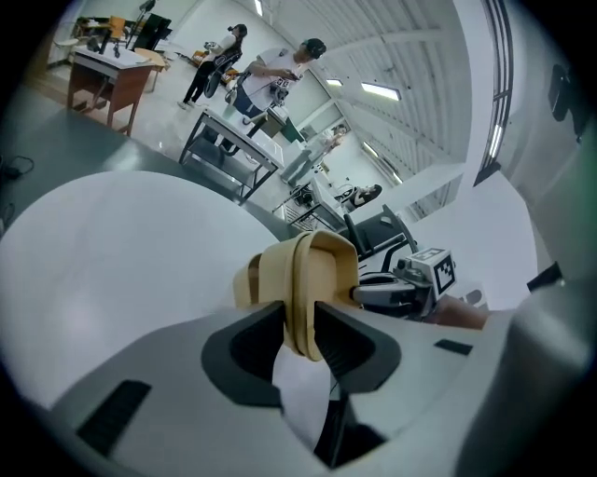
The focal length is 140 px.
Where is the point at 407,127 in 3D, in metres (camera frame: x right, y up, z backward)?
(2.376, 2.348, -2.124)

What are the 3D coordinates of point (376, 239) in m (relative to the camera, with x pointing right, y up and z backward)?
(0.691, -0.036, -1.134)

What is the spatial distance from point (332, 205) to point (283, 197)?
1050 millimetres

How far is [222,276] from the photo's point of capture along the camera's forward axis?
0.177m

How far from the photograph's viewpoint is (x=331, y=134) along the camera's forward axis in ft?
6.752

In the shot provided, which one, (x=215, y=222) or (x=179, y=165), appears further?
(x=179, y=165)

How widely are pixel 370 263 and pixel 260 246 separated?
1160 millimetres

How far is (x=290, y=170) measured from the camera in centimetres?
274.2

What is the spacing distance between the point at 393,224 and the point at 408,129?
9.421 feet

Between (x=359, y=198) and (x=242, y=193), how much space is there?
2102 millimetres

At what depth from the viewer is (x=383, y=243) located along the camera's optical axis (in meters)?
1.094

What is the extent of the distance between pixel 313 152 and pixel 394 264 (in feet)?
7.360

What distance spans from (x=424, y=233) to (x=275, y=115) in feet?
11.227

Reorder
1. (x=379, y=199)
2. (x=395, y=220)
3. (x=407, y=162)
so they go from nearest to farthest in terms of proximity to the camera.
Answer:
(x=395, y=220)
(x=379, y=199)
(x=407, y=162)

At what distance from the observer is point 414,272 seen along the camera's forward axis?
0.200 metres

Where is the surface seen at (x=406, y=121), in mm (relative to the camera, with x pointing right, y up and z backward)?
(2267, 2375, -2001)

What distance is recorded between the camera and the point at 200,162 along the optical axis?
1.106 metres

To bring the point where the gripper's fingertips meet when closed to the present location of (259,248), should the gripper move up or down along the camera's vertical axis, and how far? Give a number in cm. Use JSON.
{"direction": "up", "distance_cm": 3.0}

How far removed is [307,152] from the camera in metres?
2.389

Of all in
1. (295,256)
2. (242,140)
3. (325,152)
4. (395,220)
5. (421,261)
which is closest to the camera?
(295,256)

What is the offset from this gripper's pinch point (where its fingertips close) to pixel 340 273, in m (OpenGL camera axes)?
(0.064, -0.008, -0.111)

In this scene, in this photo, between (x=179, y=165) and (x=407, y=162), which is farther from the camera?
(x=407, y=162)

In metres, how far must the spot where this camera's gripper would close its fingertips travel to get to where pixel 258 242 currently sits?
0.176

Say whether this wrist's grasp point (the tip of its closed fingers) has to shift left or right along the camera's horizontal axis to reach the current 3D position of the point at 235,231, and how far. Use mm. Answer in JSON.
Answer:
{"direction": "left", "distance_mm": 113}

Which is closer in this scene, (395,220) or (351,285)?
(351,285)

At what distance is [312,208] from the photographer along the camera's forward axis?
146.4 cm

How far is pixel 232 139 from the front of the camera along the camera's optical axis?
79.1 centimetres
